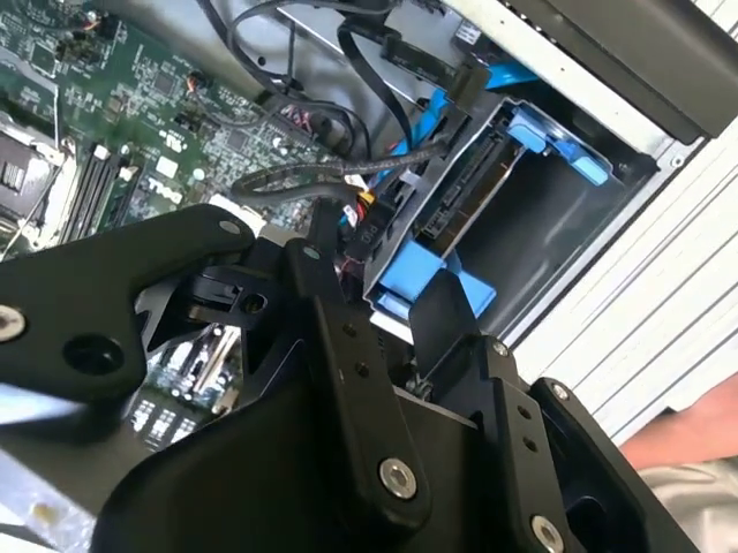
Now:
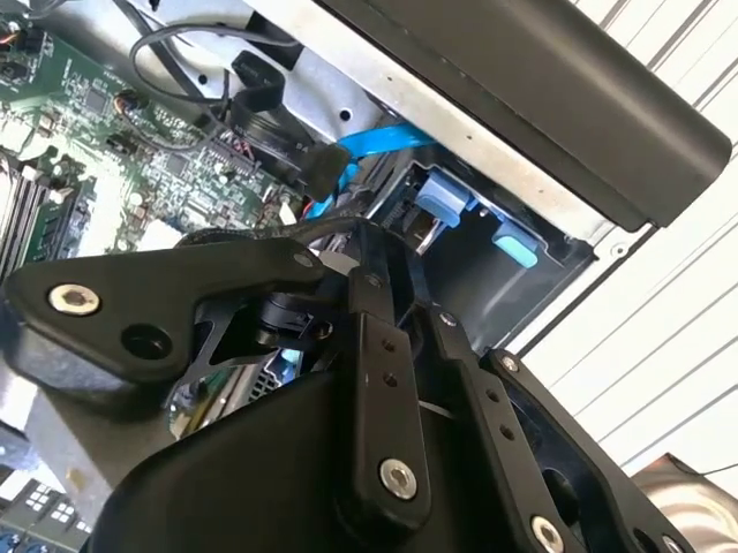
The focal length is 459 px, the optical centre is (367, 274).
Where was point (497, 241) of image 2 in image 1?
[573, 163]
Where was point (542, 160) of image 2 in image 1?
[619, 86]
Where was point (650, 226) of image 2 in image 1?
[703, 139]
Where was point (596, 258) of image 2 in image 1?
[658, 169]
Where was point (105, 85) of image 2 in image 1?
[173, 68]
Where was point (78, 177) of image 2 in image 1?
[143, 156]
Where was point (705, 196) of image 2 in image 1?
[708, 153]
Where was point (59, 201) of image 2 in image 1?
[127, 178]
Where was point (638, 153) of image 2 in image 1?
[694, 77]
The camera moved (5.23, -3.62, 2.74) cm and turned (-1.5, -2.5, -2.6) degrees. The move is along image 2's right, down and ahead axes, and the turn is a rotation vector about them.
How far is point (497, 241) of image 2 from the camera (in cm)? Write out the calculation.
In image 1: (573, 163)
Lens distortion: small
With the camera's turn undone = (573, 163) rotated by (1.5, 2.5, 2.6) degrees = (604, 158)
Parallax in x = 604 - 497 = 107 px
Pixels from centre = 604 - 367 = 237 px
Depth = (focal length * move right - pixels from centre * move ahead) / parallax = (459 * 5.23 - 237 * 2.74) / 107 = (2400.57 - 649.38) / 107 = 1751.19 / 107 = 16.4 cm
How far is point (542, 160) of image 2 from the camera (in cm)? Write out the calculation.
In image 1: (619, 86)
Lens distortion: small
With the camera's turn undone = (619, 86) rotated by (1.5, 2.5, 2.6) degrees = (658, 79)
Parallax in x = 658 - 542 = 116 px
Pixels from centre = 658 - 367 = 291 px
Depth = (focal length * move right - pixels from centre * move ahead) / parallax = (459 * 5.23 - 291 * 2.74) / 116 = (2400.57 - 797.34) / 116 = 1603.23 / 116 = 13.8 cm
